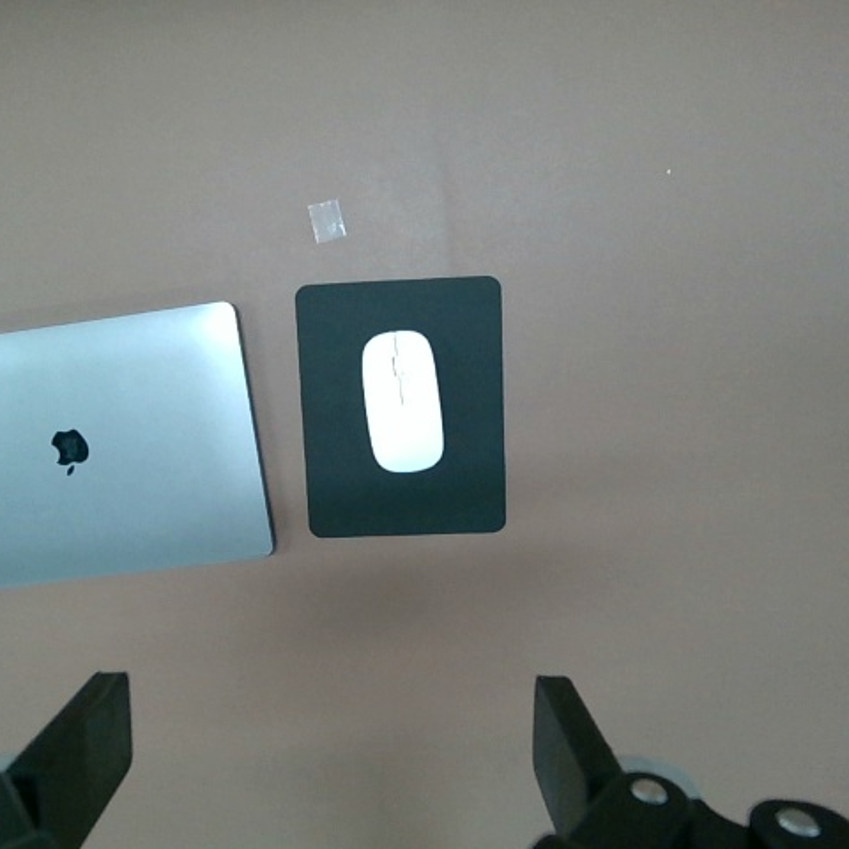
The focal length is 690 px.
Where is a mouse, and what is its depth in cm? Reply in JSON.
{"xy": [400, 375], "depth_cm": 54.6}
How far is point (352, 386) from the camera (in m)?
0.55
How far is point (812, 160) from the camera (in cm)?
51.4
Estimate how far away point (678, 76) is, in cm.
51.0
